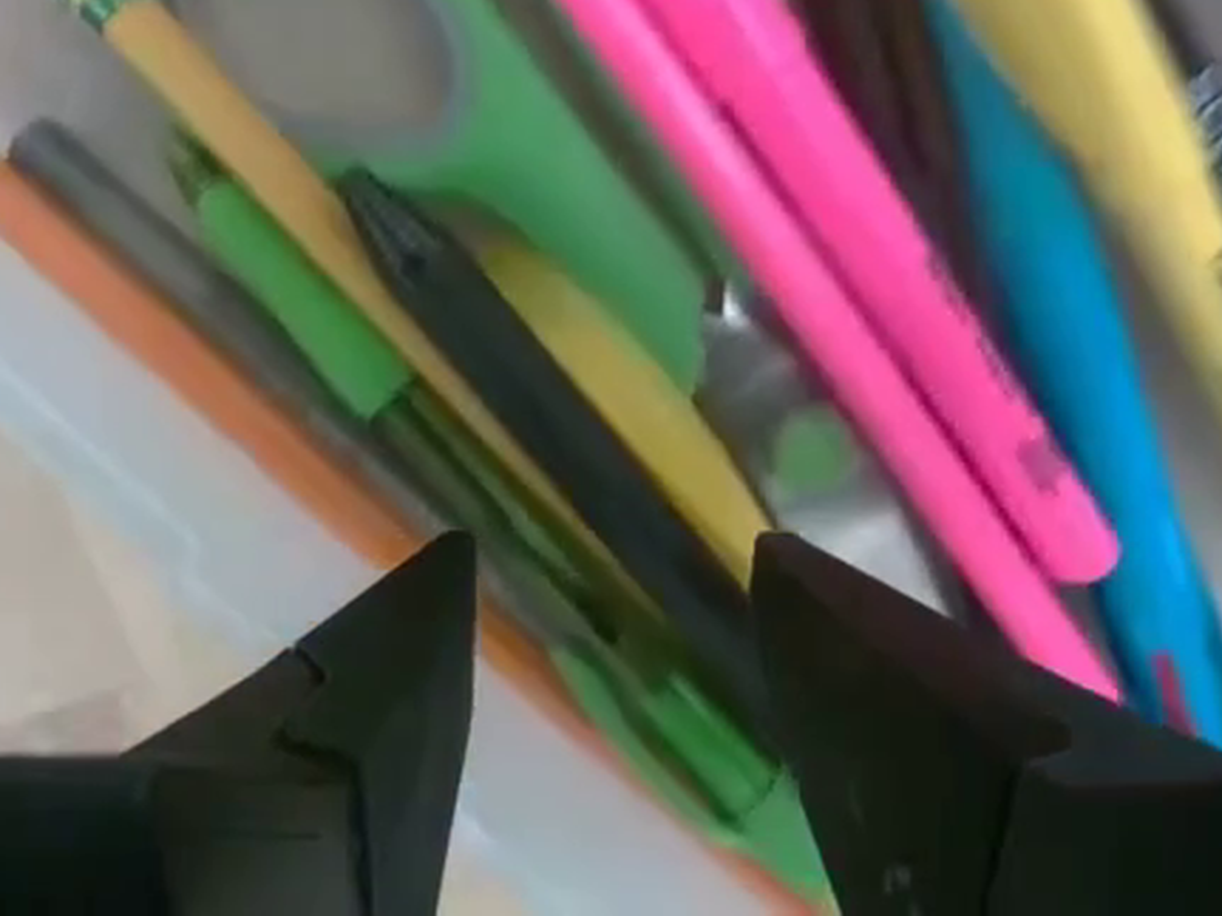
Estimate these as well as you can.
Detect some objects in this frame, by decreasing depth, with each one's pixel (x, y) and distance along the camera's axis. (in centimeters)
1. green pen: [611, 653]; 11.8 cm
2. yellow highlighter: [650, 415]; 11.2 cm
3. black pen: [426, 270]; 10.4 cm

